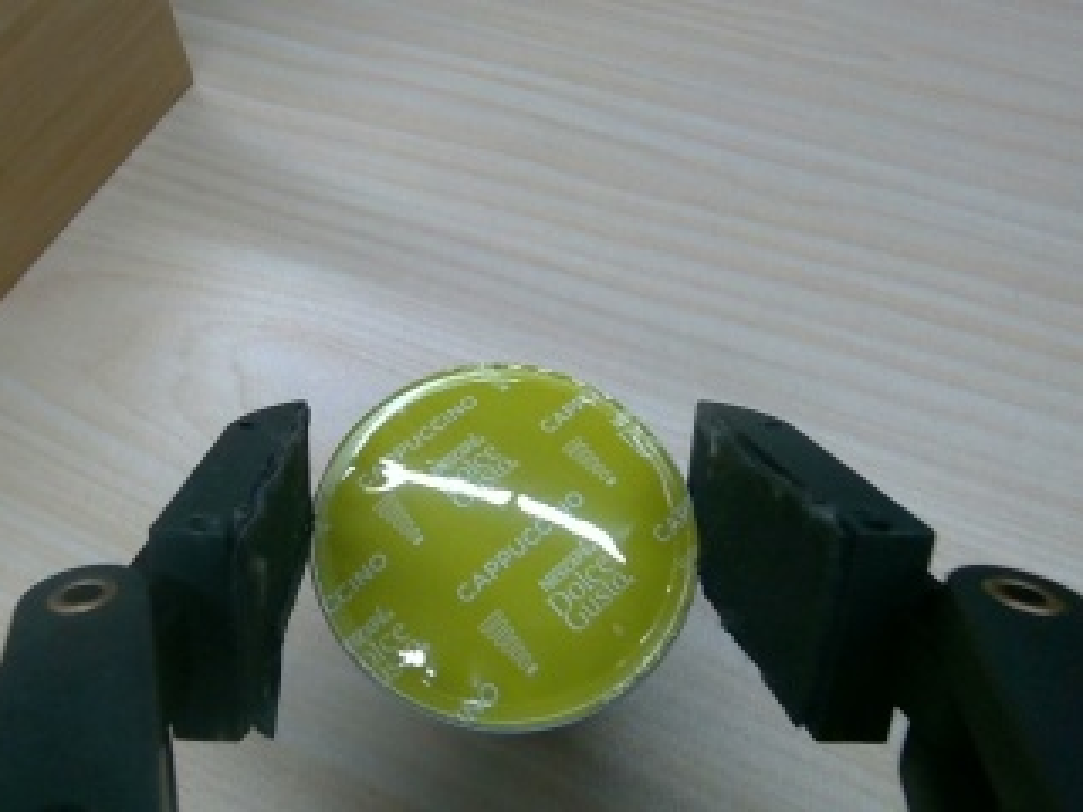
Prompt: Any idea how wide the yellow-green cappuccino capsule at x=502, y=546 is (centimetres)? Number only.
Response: 4.7

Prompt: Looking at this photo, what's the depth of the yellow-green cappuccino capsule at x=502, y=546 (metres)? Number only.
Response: 0.089

